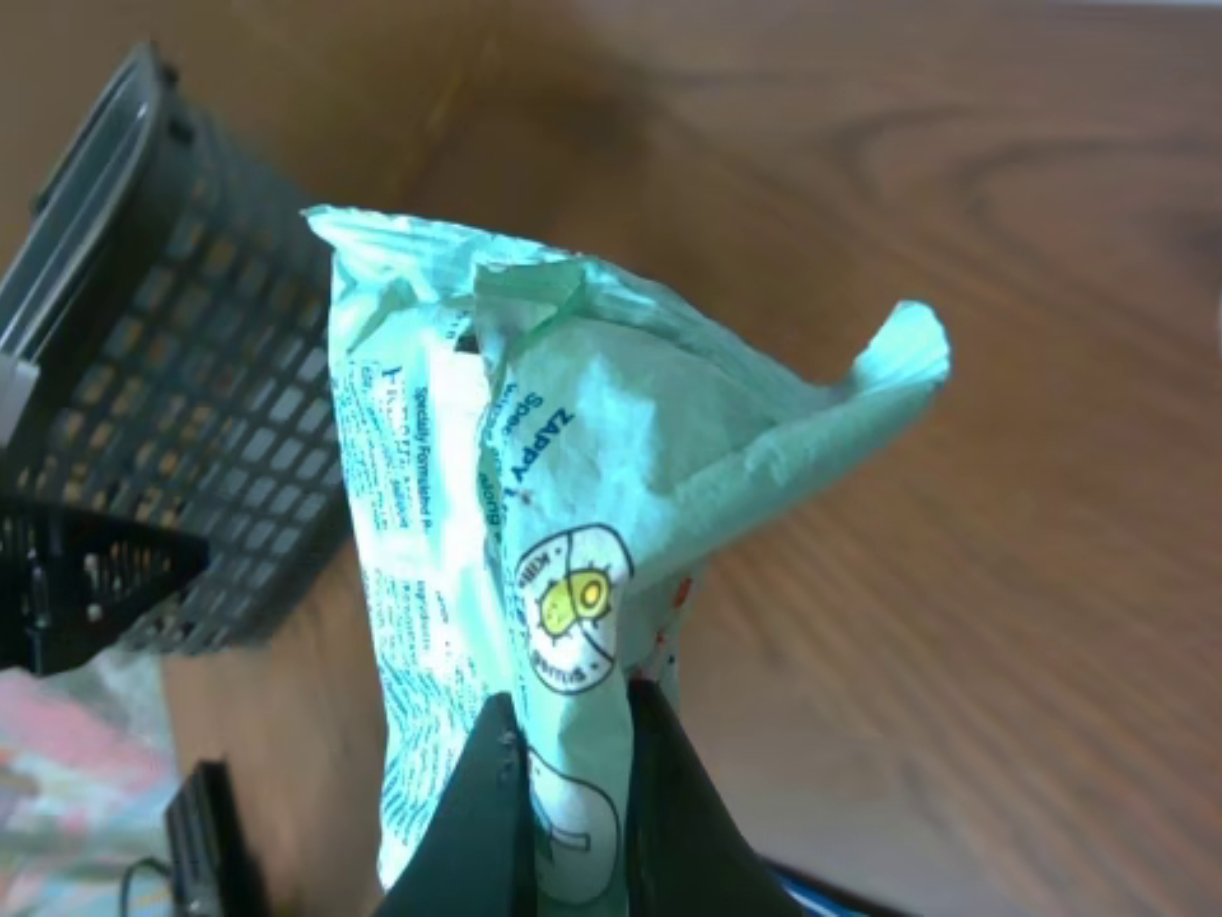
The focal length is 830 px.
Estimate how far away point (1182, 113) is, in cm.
35.2
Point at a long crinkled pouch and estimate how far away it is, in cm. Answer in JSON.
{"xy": [576, 434], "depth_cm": 8.4}
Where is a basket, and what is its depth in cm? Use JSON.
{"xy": [159, 296], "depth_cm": 48.6}
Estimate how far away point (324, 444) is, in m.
0.60
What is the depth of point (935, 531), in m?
0.36
